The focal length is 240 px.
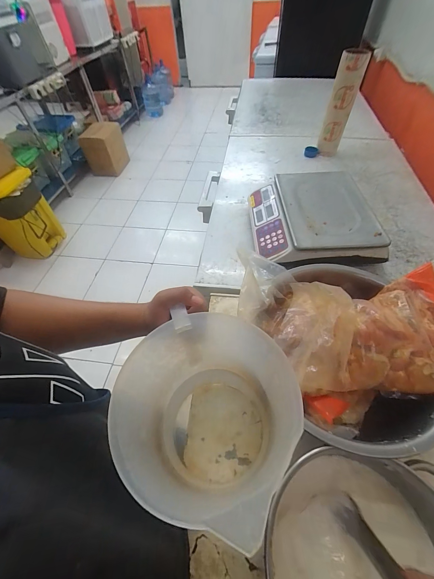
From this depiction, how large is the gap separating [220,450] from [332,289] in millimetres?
343

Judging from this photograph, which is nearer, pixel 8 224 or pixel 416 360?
pixel 416 360

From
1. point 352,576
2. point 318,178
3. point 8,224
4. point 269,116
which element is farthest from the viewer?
point 8,224

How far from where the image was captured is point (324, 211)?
64.7cm

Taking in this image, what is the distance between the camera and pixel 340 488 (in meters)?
0.376

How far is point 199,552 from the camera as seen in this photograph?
1.206ft

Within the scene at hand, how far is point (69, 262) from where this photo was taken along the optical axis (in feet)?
6.384

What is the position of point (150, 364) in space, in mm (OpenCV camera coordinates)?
(-88, 99, 319)

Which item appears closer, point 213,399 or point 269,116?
point 213,399

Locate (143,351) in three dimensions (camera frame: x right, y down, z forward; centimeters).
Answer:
(-9.0, 7.6, 29.7)

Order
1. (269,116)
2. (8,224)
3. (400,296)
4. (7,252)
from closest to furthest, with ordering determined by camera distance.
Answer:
(400,296)
(269,116)
(8,224)
(7,252)

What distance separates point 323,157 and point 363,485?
3.621ft

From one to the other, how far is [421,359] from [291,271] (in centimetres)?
25.7

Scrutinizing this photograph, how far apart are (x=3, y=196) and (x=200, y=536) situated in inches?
78.73

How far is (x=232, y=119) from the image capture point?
1.348m

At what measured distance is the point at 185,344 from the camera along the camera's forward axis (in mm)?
357

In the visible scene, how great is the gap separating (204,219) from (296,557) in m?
0.856

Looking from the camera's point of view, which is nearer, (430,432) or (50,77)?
(430,432)

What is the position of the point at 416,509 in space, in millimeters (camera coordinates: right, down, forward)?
(267, 295, 324)

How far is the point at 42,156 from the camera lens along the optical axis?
2.124m

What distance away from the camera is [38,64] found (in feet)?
6.077

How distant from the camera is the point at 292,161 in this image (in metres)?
1.041

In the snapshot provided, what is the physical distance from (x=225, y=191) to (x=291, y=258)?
471 millimetres
